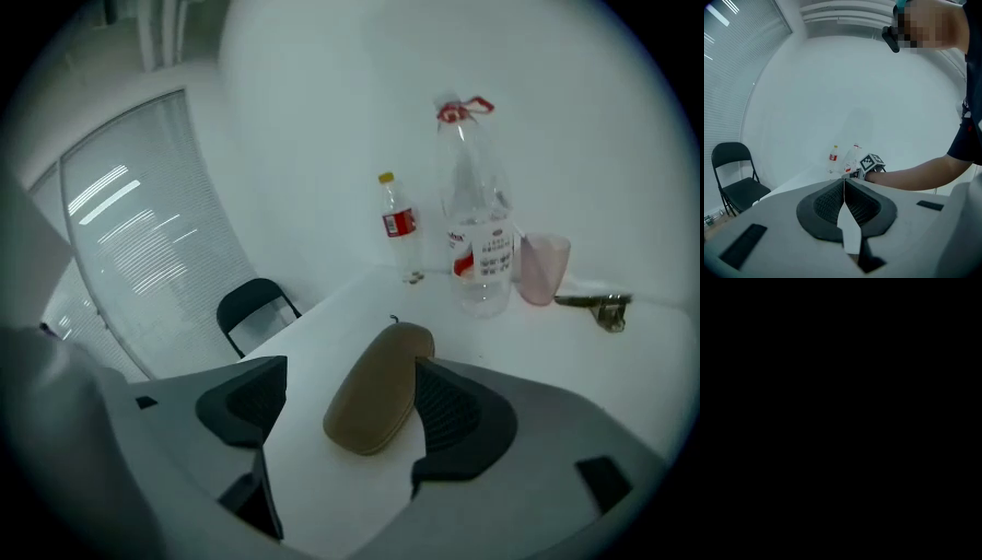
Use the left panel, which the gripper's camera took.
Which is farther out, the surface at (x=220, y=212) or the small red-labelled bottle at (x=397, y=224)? surface at (x=220, y=212)
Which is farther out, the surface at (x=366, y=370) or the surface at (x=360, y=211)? surface at (x=360, y=211)
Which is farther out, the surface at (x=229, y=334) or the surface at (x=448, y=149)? surface at (x=229, y=334)
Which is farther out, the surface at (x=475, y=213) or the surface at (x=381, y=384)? surface at (x=475, y=213)
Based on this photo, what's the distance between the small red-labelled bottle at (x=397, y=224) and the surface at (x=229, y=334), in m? 1.229
